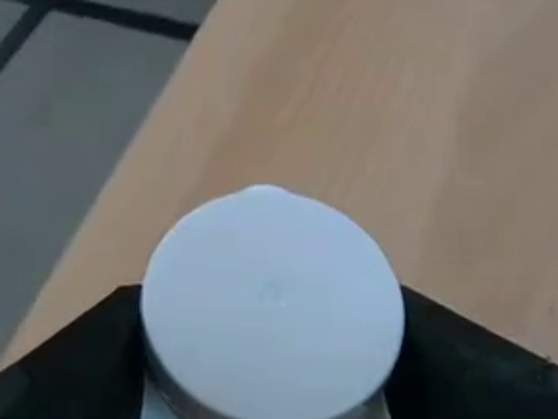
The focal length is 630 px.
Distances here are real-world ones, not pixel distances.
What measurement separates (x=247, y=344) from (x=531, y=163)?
0.174 metres

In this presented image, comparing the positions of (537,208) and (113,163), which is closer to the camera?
(537,208)

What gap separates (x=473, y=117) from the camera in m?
0.243

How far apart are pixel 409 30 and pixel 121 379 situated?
224mm

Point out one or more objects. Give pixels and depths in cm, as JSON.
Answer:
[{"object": "white-capped medicine bottle", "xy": [270, 322], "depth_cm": 9.0}]

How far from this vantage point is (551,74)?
255mm

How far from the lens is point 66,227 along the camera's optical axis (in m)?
1.404

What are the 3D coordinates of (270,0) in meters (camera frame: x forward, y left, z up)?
(0.279, 0.004, 0.092)

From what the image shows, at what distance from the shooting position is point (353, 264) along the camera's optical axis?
0.095 meters

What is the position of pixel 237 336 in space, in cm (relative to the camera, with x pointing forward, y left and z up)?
(8.8, 0.6, -1.8)

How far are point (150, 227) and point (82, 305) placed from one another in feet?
0.116

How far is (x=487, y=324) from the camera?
0.651 ft

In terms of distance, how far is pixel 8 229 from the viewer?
55.16 inches

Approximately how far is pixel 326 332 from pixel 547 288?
13.8cm

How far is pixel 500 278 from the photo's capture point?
0.679ft

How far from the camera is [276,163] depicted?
0.758 ft

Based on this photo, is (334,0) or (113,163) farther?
(113,163)

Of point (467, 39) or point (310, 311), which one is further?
point (467, 39)
